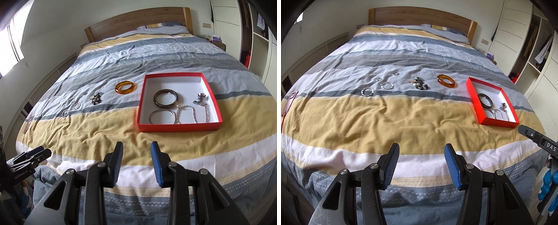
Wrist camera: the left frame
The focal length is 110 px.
[request] So how far is the red box @ (178, 127) from the striped duvet @ (96, 132)? [mm] Return JSON.
[reply] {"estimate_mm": 218}
[request] Q: distance between the spot at pixel (139, 126) and the spot at pixel (111, 178)? [mm] Return JSON.
[reply] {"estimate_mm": 181}
[request] What distance separates the striped duvet @ (96, 132) from the camera? [mm] Return JSON.
[reply] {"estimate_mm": 290}
[request] Tell me if the red box @ (178, 127) is beyond 100 mm from the camera. Return JSON.
[reply] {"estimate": true}
[request] The spot at pixel (132, 48) vs the spot at pixel (139, 126): how much deeper into the scene is the first? [mm] Return JSON.
[reply] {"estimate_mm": 585}
[request] Is the separation between the spot at pixel (211, 43) and the camera under 390 mm? Return JSON.
[reply] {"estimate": false}
[request] What's the distance from my viewpoint to the spot at pixel (111, 178)? [mm] Return JSON.
[reply] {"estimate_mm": 66}
